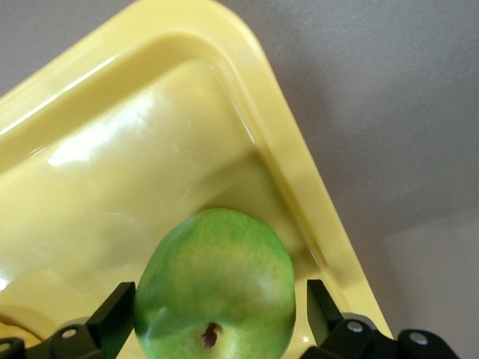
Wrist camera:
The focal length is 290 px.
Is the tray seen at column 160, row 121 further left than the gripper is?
yes

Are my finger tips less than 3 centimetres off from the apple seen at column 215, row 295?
no

